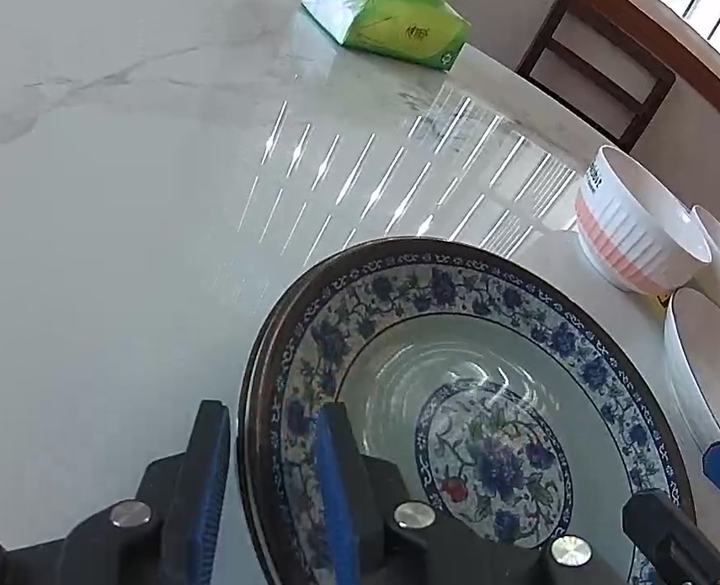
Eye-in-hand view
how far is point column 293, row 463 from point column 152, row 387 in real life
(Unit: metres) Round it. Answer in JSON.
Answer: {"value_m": 0.05}
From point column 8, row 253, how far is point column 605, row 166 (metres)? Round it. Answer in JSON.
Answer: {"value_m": 0.34}
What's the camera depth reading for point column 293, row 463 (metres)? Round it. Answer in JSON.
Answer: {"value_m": 0.13}
